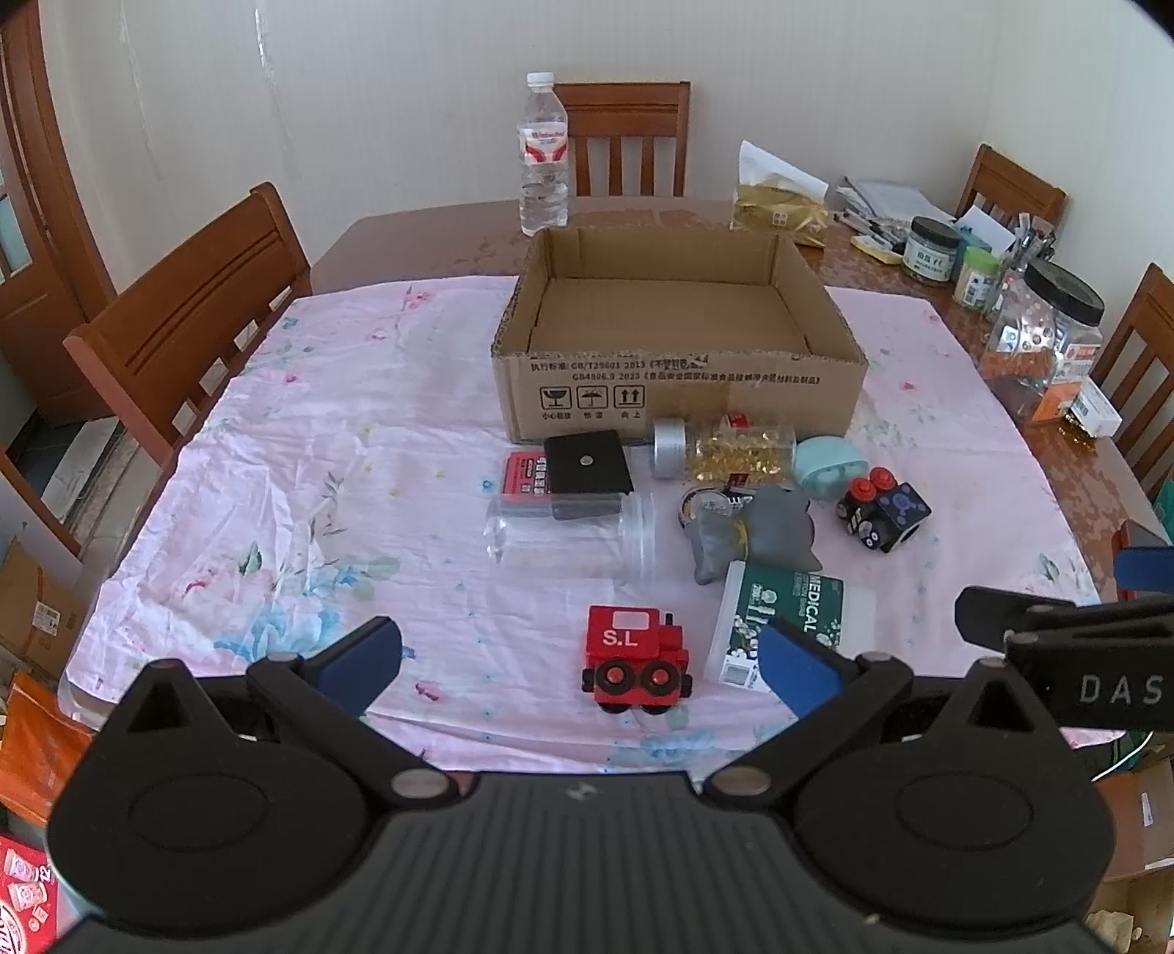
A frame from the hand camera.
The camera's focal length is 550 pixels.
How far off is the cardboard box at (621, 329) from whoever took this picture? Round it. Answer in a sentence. Seen from the camera, the cardboard box at (621, 329) lies at a depth of 47 centimeters.
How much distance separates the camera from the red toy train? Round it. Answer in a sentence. The estimated depth of the red toy train from the camera is 25 centimeters.
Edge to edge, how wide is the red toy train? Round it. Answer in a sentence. In reality, the red toy train is 5 centimeters wide.
